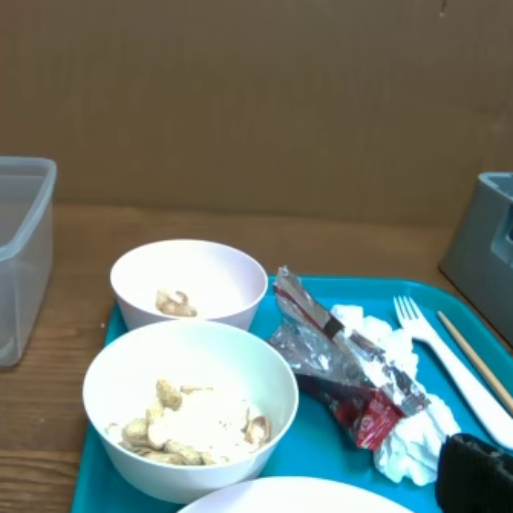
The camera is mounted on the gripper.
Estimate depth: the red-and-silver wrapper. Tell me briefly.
Maybe 28.0 cm.
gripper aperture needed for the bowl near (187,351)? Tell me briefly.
Roughly 11.4 cm.
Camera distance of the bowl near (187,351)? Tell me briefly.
Approximately 32.7 cm.
